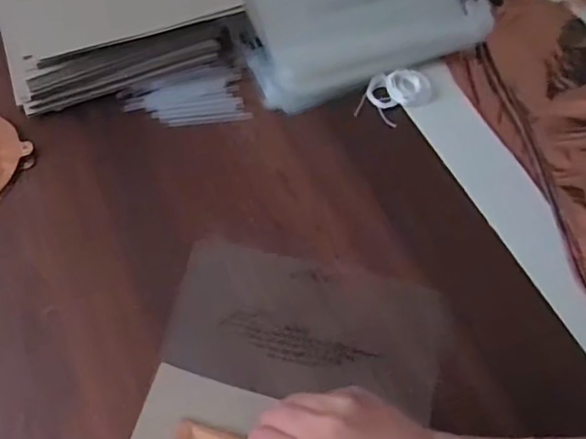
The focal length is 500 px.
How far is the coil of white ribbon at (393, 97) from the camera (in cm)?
47.1
